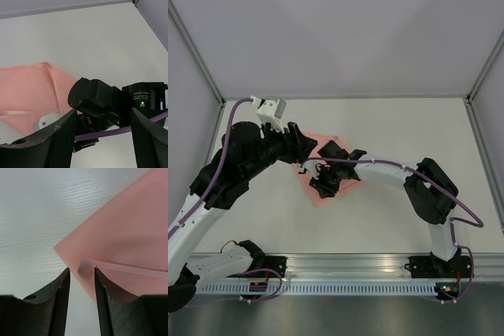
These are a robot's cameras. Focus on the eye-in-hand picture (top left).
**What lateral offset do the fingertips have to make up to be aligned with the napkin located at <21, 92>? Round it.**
Estimate: 25 cm to the left.

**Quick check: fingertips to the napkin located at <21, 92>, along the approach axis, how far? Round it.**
About 22 cm.

